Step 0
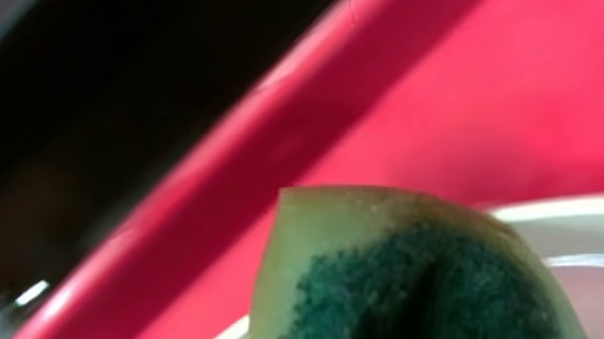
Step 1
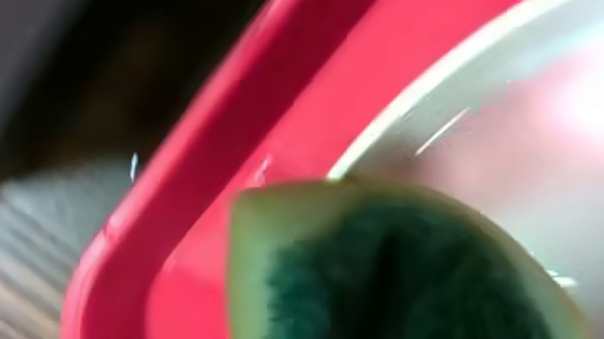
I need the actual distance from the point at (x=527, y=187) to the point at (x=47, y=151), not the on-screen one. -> 11.0 centimeters
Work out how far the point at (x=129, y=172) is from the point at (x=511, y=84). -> 8.8 centimeters
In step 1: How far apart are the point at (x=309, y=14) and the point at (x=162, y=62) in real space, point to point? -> 3.7 centimeters
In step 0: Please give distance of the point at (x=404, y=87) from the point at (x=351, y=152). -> 1.5 centimeters
